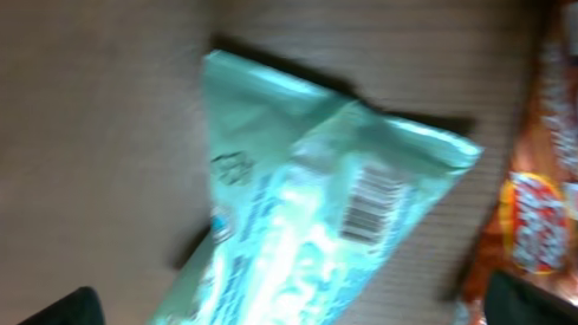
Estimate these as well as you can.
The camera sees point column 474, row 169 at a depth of 0.13 meters.
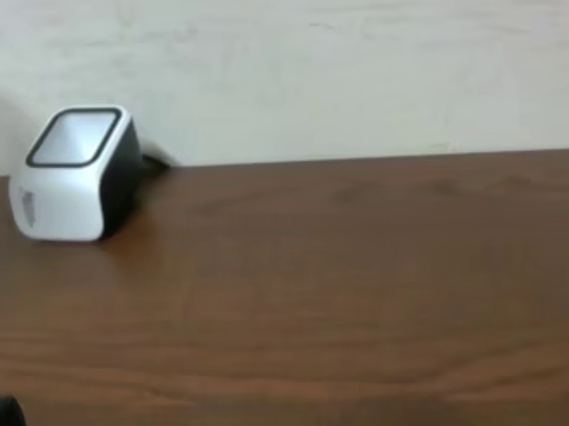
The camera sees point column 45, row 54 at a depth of 0.59 meters.
